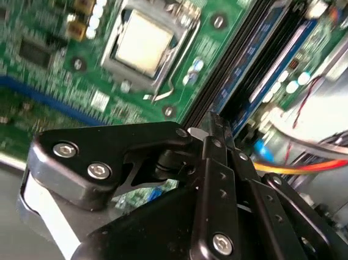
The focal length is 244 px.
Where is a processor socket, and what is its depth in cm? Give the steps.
Pixel: (144, 45)
Edge pixels: (113, 27), (173, 62)
Span in the image = √((173 − 113)² + (62 − 27)²) = 69 px
Actual span ≈ 4.5 cm
Distance from the camera = focal length × actual span ÷ span in the image = 244 × 4.5 ÷ 69 = 15.9 cm
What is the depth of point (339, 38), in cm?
17.0
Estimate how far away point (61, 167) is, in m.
0.071
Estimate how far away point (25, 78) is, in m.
0.182
